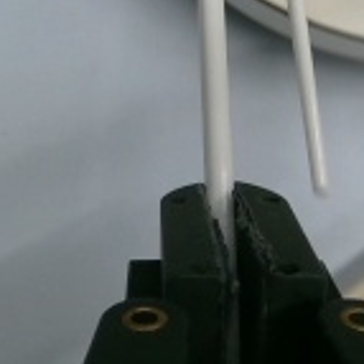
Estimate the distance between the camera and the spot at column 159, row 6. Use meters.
0.218 metres
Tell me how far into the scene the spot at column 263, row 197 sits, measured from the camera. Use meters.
0.102 metres
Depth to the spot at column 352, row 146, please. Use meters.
0.201 metres
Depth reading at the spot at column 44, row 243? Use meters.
0.167 metres
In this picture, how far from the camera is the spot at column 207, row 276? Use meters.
0.078 metres
